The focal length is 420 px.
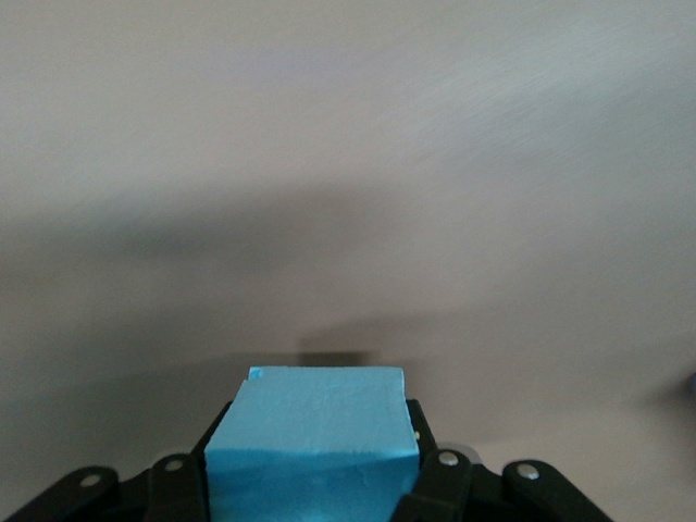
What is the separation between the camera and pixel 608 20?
163 mm

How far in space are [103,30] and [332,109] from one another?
0.097 meters

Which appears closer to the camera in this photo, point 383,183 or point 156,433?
point 383,183

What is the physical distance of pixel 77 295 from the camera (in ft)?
0.635

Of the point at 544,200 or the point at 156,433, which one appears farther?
the point at 156,433

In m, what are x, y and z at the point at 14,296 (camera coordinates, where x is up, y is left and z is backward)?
(-0.016, 0.157, -0.194)

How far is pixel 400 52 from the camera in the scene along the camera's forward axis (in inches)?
6.59

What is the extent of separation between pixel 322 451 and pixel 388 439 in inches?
0.75

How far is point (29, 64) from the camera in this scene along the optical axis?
0.562ft

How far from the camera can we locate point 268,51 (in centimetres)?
16.8

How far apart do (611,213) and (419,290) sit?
8.9cm

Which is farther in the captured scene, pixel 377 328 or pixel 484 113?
pixel 377 328

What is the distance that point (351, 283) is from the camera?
18.9 cm

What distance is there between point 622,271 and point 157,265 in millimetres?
208

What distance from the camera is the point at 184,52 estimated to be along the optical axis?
0.169m

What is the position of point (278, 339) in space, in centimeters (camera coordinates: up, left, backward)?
(-3.6, 3.3, -19.6)

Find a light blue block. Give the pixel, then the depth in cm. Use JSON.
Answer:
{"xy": [311, 440], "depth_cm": 11.6}

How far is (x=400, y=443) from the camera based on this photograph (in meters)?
0.115
